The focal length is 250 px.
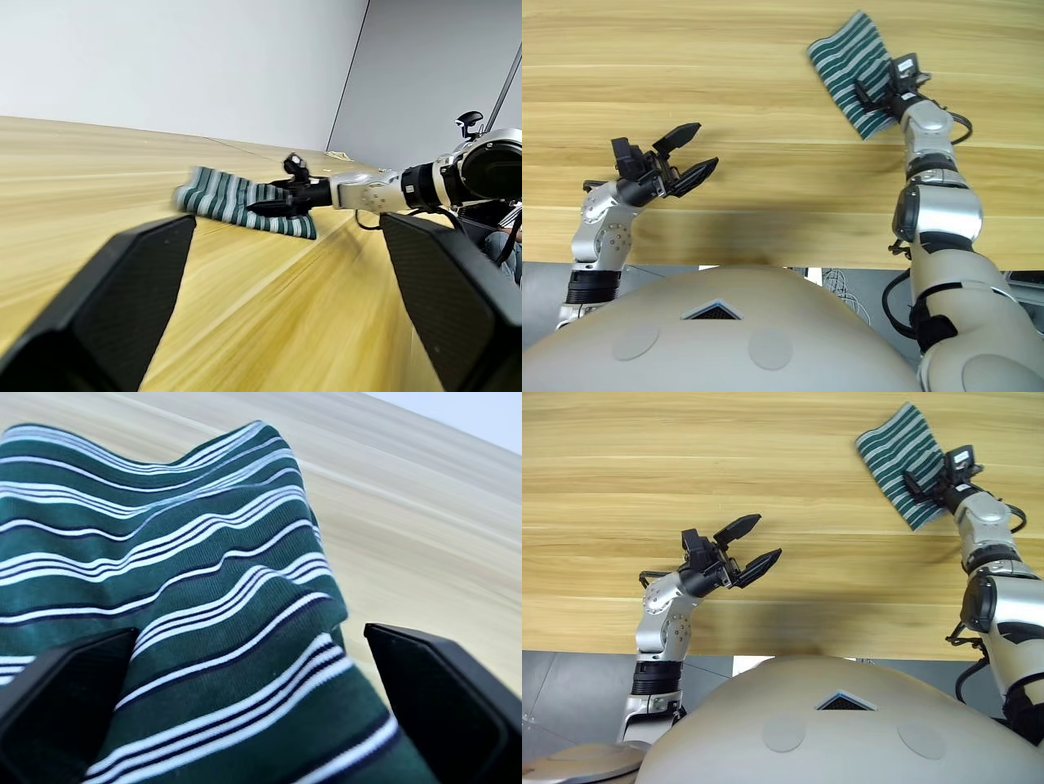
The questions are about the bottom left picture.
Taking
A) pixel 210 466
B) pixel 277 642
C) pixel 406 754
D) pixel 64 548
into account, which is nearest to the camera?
pixel 406 754

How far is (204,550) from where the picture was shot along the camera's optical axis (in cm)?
11.6

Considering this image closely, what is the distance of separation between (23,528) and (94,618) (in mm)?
57

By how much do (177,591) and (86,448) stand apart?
0.384 feet

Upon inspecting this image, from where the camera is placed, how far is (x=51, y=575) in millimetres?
107

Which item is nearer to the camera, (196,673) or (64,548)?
(196,673)

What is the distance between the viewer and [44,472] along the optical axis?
0.129 metres

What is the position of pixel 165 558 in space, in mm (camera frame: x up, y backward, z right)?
(21, -117, -45)

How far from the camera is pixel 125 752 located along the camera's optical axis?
0.079 metres

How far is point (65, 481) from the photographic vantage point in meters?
0.133

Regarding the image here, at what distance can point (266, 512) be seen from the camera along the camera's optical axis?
124 millimetres

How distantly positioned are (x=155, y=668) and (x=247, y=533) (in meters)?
0.073

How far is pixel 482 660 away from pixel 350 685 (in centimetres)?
12.6

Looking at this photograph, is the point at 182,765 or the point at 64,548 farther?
the point at 64,548

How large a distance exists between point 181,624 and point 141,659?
1.8 centimetres

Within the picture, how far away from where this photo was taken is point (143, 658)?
8.6cm

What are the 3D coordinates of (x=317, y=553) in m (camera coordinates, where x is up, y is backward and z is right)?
(0.023, -0.114, 0.026)

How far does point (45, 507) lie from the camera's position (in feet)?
0.400

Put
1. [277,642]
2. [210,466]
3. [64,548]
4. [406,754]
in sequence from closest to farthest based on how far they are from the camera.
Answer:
1. [406,754]
2. [277,642]
3. [64,548]
4. [210,466]

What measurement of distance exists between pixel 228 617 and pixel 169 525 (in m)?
0.065

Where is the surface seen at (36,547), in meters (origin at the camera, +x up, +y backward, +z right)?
(0.025, -0.110, -0.101)

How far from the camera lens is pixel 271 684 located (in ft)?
0.270

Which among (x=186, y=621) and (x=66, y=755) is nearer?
(x=66, y=755)
